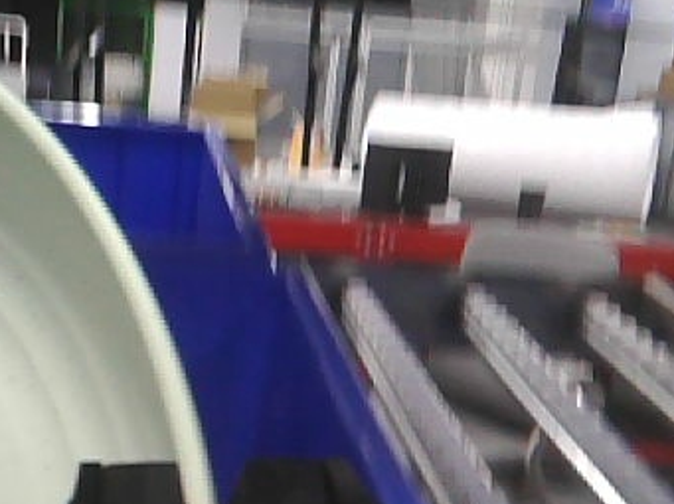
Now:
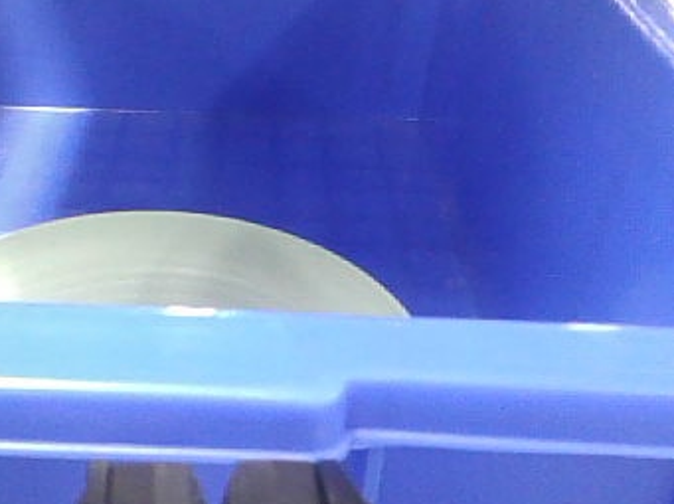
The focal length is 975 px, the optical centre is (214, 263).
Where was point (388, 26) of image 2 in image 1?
[215, 411]
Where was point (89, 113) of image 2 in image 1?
out of view
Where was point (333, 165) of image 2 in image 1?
out of view
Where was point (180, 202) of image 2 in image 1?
out of view
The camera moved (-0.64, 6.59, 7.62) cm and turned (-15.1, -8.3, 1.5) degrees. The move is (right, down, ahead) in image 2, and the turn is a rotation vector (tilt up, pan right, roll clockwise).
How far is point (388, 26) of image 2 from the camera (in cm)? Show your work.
In image 1: (215, 411)
Lens distortion: small
Without the rotation = (215, 411) rotated by (15.1, 8.3, -1.5) degrees = (358, 150)
Disparity in y = 150 - 26 = 124 px
Pixels from centre = 150 - 263 = -113 px
Depth = (focal length * move down - pixels from centre * move ahead) / disparity = (975 * 6.59 - (-113) * 7.62) / 124 = (6425.25 - (-861.06)) / 124 = 7286.31 / 124 = 58.8 cm
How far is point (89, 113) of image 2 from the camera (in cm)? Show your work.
In image 1: out of view, so can't triangulate
Estimated depth: about 61.5 cm
